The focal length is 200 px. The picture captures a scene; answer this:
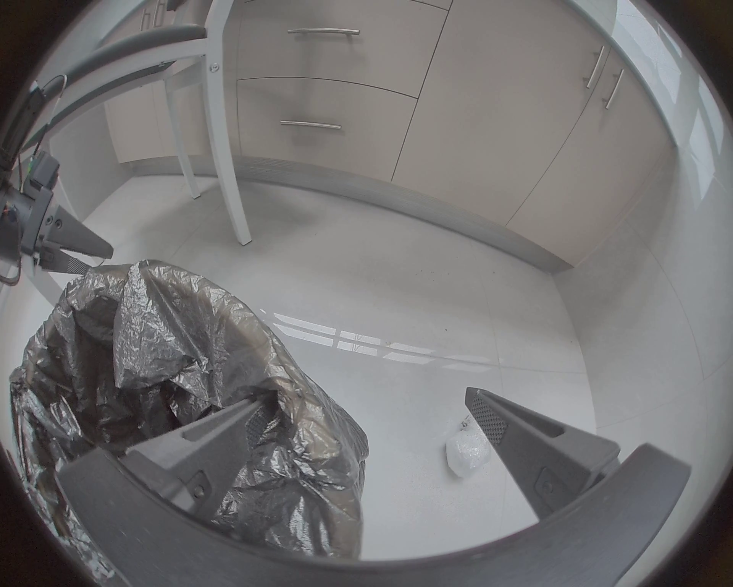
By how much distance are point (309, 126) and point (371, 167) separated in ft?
0.634

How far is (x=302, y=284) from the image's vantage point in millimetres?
386

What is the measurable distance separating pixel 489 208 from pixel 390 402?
56.3cm

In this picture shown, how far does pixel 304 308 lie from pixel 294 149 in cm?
42.8

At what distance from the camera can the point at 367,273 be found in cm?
43.9

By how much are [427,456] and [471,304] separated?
35.1 cm

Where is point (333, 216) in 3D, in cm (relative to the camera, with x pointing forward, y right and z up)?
(53.4, -9.4, 21.7)

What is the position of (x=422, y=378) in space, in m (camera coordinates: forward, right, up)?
(0.331, 0.100, -0.151)

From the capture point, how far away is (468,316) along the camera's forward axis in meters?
0.435

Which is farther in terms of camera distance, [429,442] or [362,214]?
[362,214]

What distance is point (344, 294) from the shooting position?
39.5 centimetres

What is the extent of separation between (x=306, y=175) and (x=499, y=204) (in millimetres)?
586

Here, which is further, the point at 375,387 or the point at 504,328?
the point at 504,328

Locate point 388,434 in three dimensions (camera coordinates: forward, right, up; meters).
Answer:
(0.267, 0.034, -0.218)

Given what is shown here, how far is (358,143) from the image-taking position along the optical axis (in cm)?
41.6

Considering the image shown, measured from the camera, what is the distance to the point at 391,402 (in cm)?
29.7

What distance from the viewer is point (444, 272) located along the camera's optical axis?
501 millimetres

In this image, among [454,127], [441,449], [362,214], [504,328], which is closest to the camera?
[441,449]

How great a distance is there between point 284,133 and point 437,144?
0.389m

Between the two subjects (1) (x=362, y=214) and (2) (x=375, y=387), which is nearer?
(2) (x=375, y=387)

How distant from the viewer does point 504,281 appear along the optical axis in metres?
0.552

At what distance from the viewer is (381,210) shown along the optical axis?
0.603 metres

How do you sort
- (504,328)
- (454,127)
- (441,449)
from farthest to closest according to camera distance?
(504,328)
(454,127)
(441,449)
